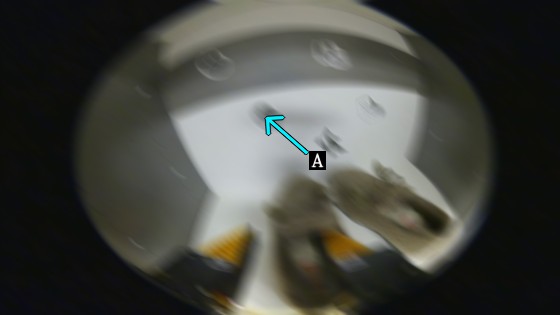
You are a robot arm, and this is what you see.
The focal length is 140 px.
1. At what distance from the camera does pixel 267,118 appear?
about 20.9cm
